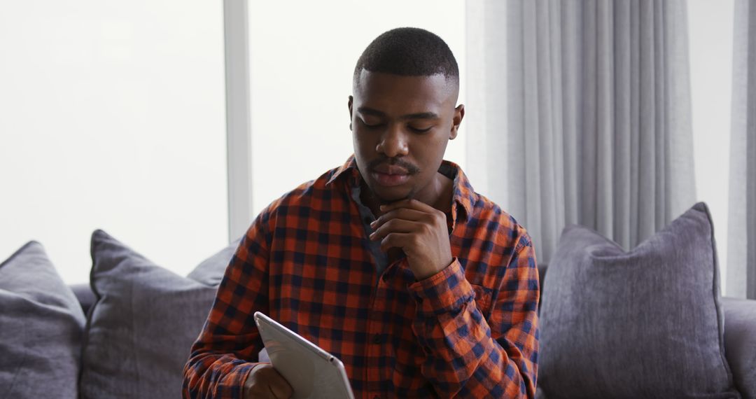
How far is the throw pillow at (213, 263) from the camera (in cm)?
211.3
